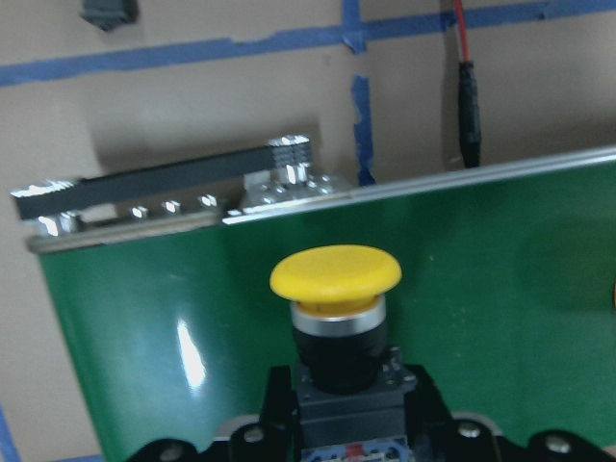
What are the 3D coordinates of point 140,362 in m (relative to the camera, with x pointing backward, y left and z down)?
(-0.192, 0.073, 0.056)

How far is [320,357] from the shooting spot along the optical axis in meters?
0.137

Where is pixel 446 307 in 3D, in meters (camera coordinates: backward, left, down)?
(-0.195, -0.059, 0.033)

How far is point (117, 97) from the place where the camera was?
23.3cm

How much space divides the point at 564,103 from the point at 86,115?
10.20 inches

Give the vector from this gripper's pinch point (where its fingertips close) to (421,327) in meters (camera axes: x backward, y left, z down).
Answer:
(-0.036, -0.036, -0.016)

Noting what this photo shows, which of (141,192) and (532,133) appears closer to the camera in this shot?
(141,192)

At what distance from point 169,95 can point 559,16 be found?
8.32 inches

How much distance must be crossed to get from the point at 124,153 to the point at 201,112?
0.047m

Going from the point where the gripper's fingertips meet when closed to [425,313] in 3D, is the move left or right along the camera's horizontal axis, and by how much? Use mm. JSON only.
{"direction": "right", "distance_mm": 38}

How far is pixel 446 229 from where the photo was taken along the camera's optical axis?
187 mm

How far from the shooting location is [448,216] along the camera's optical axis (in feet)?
0.610

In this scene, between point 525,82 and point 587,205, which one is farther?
point 525,82

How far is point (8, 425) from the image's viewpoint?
0.269 metres

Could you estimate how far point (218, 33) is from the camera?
0.229m

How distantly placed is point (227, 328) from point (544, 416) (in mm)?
153

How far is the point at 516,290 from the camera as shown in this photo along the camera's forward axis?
195 mm

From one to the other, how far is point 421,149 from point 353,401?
158 millimetres

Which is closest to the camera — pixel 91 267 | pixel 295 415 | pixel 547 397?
pixel 295 415

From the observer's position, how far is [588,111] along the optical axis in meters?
0.248

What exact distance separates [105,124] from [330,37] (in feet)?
0.417

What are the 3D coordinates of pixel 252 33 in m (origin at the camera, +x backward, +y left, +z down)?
(-0.230, 0.030, -0.103)

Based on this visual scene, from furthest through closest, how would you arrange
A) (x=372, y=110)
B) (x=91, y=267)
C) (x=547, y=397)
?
1. (x=372, y=110)
2. (x=547, y=397)
3. (x=91, y=267)

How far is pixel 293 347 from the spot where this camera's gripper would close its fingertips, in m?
0.041

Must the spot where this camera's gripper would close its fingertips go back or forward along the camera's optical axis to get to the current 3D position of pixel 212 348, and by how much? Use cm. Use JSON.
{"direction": "forward", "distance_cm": 3.3}

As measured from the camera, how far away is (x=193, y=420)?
0.199 m

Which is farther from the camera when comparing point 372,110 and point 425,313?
point 372,110
